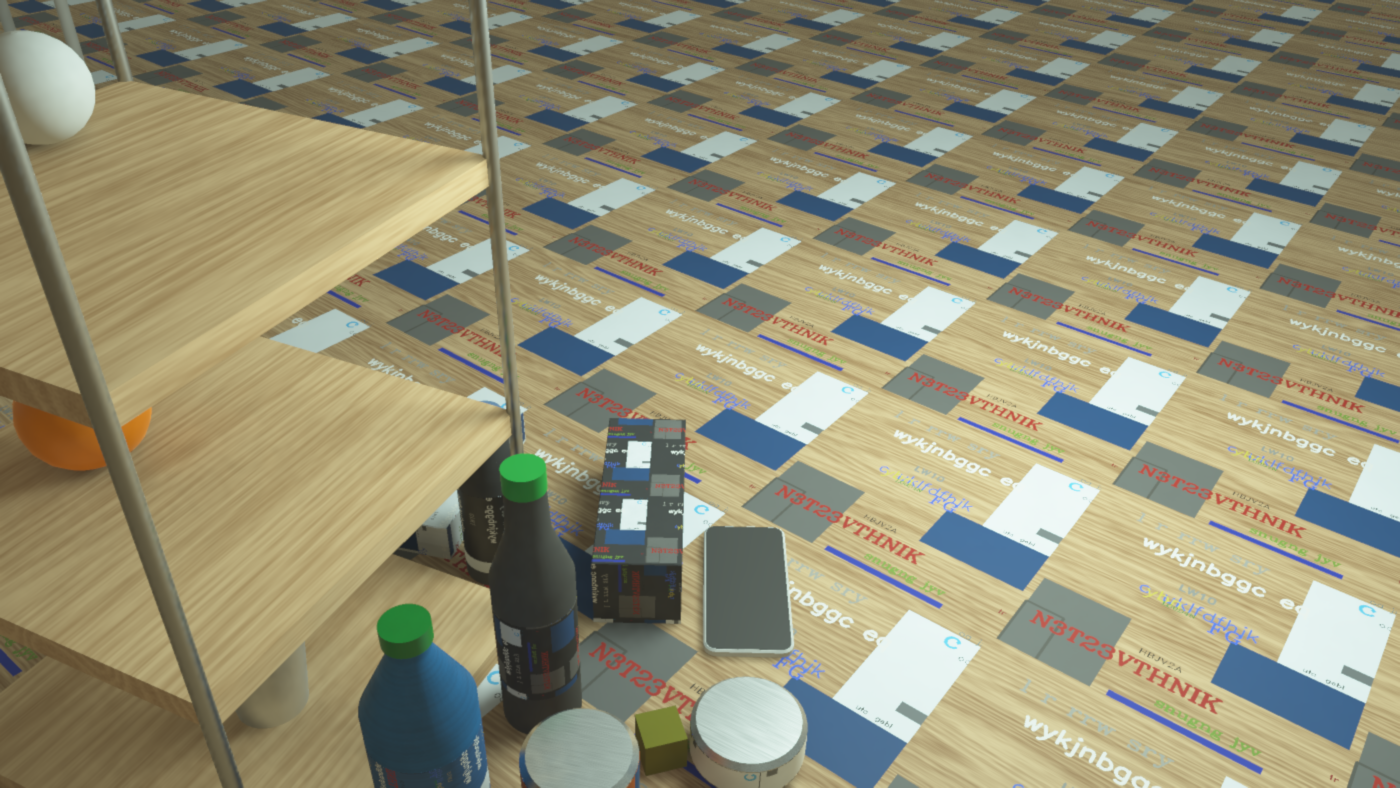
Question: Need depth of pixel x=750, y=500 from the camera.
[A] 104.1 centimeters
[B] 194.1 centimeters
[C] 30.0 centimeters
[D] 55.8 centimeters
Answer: A

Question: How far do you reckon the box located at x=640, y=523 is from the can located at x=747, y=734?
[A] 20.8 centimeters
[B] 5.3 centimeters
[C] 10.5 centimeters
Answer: A

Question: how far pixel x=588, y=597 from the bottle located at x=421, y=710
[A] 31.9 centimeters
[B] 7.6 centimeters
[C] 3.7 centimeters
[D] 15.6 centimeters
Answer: A

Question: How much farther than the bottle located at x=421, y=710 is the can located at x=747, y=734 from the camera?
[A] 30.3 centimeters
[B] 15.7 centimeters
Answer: B

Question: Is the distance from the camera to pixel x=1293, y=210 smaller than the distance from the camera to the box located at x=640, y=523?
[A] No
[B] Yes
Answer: A

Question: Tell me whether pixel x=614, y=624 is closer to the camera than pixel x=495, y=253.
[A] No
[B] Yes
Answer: A

